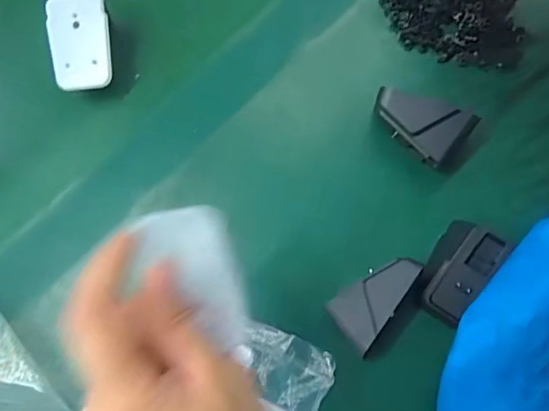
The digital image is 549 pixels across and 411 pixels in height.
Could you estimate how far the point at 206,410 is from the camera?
6.74 inches

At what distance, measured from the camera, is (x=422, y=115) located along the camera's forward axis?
302 mm

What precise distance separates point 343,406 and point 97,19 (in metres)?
0.341

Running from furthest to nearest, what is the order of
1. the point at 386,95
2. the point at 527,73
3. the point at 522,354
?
the point at 527,73 → the point at 386,95 → the point at 522,354

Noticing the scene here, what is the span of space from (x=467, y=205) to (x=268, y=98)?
172 mm

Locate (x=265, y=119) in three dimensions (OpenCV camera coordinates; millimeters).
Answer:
(-7, -69, 362)

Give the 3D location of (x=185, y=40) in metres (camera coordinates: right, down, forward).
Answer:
(-0.076, -0.141, 0.385)

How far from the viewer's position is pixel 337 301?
11.40 inches

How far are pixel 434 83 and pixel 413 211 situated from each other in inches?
4.02

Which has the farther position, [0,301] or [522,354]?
[0,301]

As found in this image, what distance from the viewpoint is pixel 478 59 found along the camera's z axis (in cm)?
34.7

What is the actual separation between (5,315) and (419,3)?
384 mm

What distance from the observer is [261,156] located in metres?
0.360

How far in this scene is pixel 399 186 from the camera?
0.342m

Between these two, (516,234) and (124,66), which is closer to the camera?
(516,234)

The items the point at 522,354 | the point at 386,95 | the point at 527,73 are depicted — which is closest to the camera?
the point at 522,354

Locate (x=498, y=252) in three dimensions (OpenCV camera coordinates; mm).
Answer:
(142, 29, 287)

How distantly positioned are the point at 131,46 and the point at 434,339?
320mm

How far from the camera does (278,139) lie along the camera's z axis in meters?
0.361

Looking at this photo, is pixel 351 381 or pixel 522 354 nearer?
pixel 522 354

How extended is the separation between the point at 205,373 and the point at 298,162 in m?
0.207

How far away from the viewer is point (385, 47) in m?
0.357

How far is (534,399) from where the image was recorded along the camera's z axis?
201 mm
